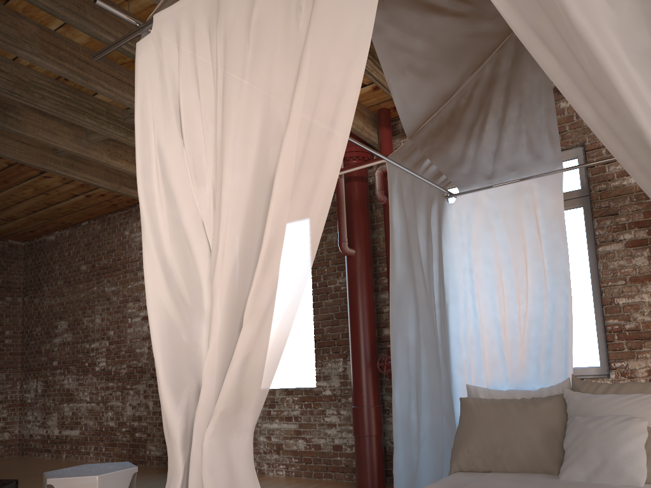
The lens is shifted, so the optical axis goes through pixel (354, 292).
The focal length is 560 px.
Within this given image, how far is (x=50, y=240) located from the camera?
8.63 meters

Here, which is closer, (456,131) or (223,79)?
(223,79)

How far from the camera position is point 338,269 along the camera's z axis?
5.53m

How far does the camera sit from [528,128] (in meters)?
2.96

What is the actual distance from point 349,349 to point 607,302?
2.16m

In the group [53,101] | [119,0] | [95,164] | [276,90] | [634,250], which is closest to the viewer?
[276,90]

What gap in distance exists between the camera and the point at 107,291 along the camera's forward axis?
7671 mm

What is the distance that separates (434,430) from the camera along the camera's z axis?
9.64ft

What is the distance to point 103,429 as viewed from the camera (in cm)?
747

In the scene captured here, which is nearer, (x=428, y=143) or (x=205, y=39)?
(x=205, y=39)

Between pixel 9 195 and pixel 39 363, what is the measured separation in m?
2.78

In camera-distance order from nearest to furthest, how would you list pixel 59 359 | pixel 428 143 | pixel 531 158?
pixel 428 143 → pixel 531 158 → pixel 59 359

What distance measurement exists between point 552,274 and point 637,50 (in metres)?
2.29

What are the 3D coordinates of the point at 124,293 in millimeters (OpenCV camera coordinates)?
(-3040, 10, 7459)

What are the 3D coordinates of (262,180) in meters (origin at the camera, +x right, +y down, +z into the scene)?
(-0.22, -0.27, 1.37)

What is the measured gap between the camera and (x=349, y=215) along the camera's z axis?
5124 mm

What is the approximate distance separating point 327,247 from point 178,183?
4.11 metres

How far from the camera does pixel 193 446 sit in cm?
138

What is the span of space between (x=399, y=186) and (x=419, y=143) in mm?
245

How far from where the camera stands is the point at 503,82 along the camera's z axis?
2.72 m

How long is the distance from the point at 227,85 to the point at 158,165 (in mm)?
305

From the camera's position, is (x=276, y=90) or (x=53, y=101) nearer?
(x=276, y=90)

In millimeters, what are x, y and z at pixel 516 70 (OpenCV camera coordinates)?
(783, -1070, 2707)
